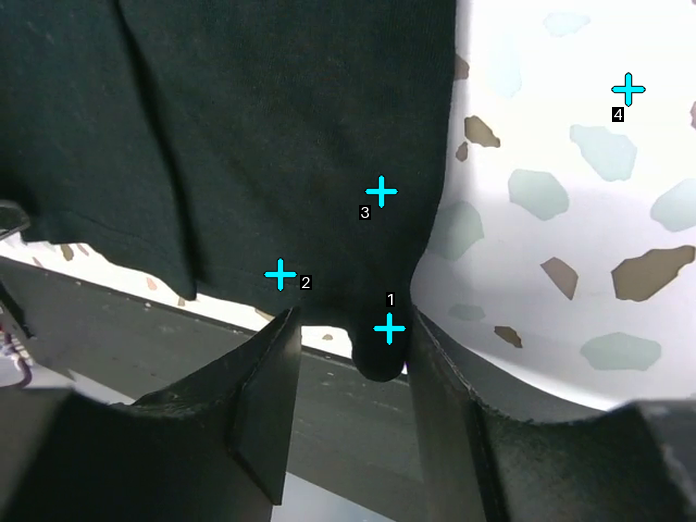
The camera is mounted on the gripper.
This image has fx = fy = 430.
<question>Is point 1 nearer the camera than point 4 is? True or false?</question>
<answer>false</answer>
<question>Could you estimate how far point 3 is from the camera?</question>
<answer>It's 12.2 cm away.</answer>
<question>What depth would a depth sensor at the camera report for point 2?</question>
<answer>It's about 16.4 cm away.</answer>
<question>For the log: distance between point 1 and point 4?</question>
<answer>About 9.5 cm apart.</answer>
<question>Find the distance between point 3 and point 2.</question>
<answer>Straight line: 6.1 cm.</answer>
